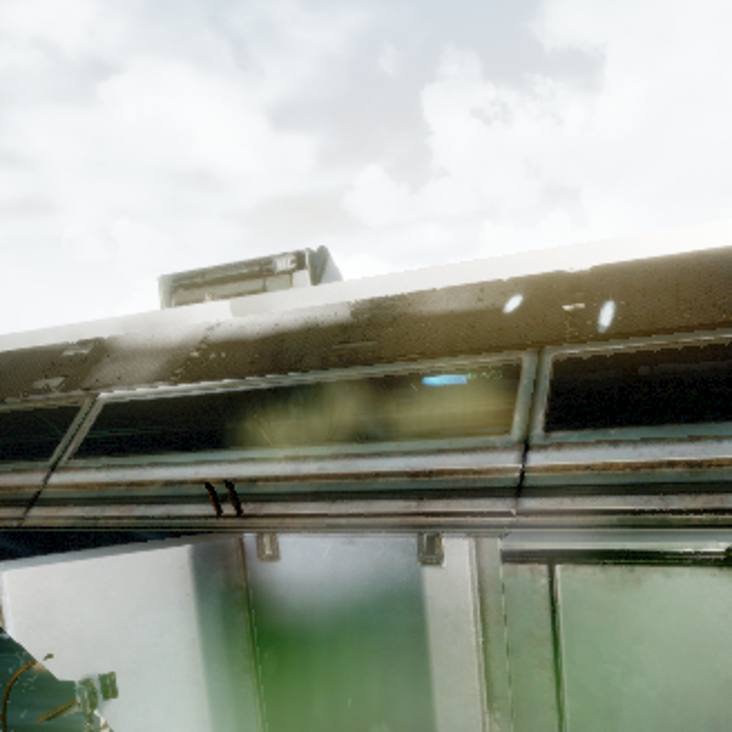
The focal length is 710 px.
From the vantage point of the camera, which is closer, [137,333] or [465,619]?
[465,619]

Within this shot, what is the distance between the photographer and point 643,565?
3008 millimetres

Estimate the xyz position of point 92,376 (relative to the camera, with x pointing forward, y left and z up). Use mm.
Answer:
(7476, 2775, -152)

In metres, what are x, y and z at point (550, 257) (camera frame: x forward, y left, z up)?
(6.29, -1.59, 0.89)

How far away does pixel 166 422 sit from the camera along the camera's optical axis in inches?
517

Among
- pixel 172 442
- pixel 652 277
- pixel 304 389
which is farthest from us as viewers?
pixel 172 442

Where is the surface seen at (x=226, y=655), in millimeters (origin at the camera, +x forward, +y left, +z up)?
(3933, 801, -1669)

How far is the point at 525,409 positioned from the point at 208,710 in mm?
2515

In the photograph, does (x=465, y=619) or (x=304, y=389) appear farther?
(x=304, y=389)

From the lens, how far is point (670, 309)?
5103mm

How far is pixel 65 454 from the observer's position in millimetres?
5503

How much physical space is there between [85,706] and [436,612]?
192 centimetres

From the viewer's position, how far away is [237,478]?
458 centimetres

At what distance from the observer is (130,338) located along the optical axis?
312 inches

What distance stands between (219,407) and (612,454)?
951cm

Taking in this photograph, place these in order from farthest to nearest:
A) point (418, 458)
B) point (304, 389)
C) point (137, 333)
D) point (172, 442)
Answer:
point (172, 442) → point (304, 389) → point (137, 333) → point (418, 458)

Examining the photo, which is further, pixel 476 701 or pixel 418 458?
pixel 418 458

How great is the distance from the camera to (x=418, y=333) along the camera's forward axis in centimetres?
599

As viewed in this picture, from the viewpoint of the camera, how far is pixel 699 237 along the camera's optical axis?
5780 millimetres

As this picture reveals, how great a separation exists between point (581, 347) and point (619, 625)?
5.78 ft

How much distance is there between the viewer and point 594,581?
3097 millimetres

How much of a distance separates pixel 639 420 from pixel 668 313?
629 cm

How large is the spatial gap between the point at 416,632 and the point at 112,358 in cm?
517
